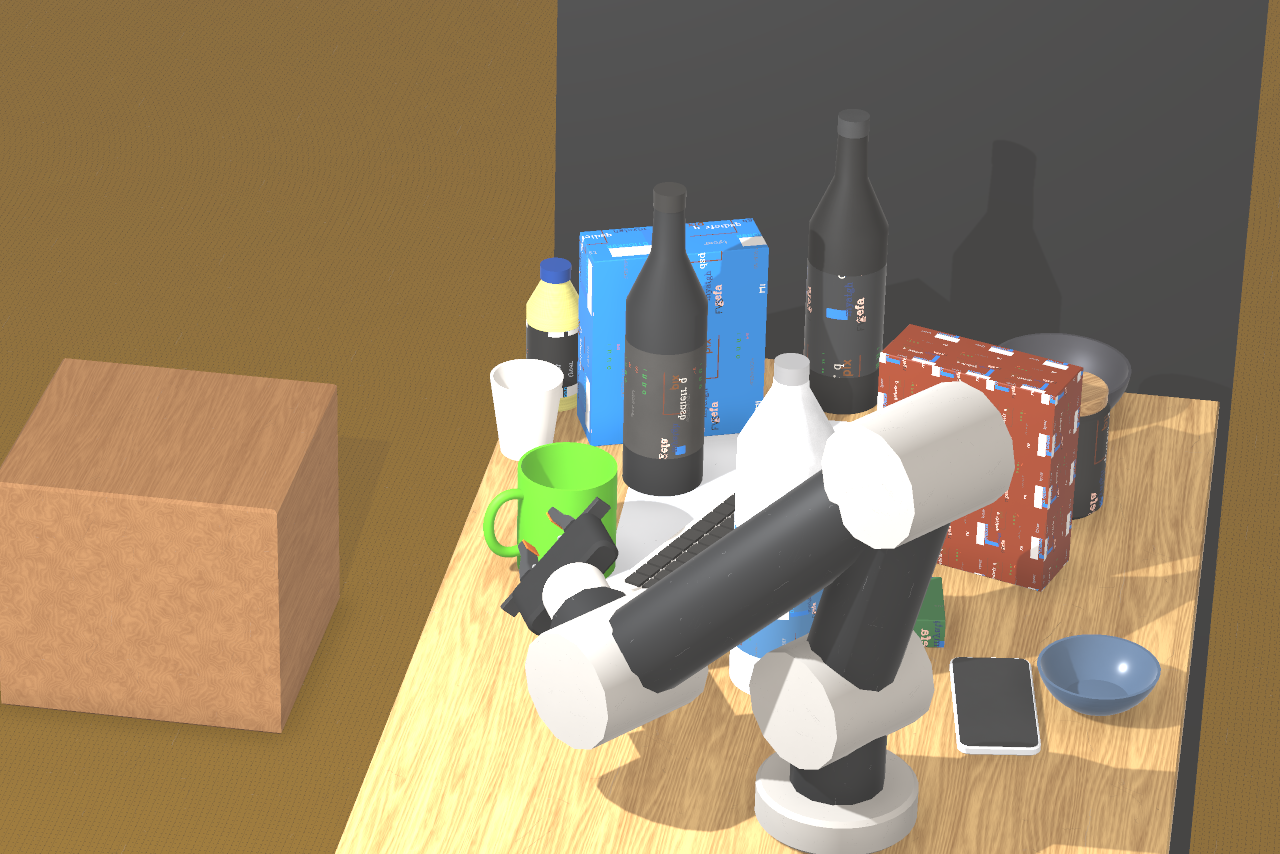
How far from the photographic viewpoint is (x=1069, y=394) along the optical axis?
4144 mm

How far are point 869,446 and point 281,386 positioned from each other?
226.6 centimetres

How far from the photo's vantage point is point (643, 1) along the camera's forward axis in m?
4.588

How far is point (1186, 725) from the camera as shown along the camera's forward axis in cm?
488.3

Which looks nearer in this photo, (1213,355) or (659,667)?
(659,667)

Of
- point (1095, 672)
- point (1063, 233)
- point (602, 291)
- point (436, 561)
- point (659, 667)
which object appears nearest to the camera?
point (659, 667)

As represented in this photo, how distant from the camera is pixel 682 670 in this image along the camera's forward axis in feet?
12.472

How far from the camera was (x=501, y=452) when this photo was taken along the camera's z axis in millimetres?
4414

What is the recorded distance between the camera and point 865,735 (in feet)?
12.431

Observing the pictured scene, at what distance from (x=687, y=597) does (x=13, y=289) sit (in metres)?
3.094

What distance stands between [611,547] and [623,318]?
446 millimetres

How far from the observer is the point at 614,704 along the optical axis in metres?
3.797

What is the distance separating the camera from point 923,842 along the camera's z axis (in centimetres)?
385.0

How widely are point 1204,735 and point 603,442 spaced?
1522 mm

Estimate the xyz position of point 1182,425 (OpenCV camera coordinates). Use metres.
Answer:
(0.524, -0.001, 4.489)

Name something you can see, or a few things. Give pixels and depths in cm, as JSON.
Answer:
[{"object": "phone", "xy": [994, 706], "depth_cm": 402.2}, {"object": "cup", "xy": [525, 404], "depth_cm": 436.0}]

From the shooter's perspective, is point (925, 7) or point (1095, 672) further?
point (925, 7)

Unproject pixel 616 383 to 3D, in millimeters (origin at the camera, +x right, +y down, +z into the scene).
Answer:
(-22, -41, 4399)
